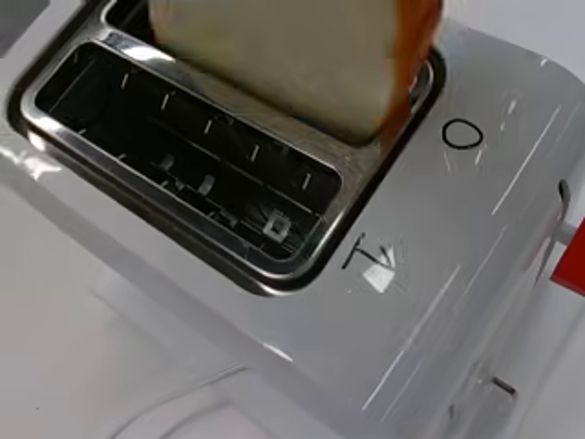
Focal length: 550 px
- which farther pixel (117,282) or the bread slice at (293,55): Pixel (117,282).
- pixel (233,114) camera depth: 211 mm.
